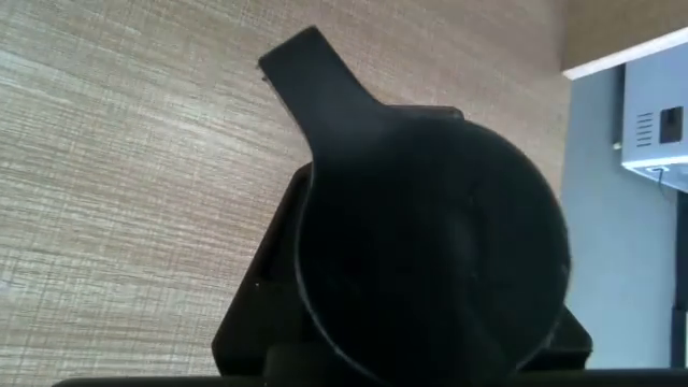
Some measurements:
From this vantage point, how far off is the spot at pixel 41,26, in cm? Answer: Its depth is about 13.1 cm.
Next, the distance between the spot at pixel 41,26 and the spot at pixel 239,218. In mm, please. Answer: That's roughly 104 mm.
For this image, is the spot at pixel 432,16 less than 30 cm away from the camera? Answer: yes
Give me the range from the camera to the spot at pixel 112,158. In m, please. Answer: The spot at pixel 112,158 sits about 0.139 m away.
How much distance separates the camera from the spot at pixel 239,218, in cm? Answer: About 16.0 cm.
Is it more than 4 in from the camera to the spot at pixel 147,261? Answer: yes
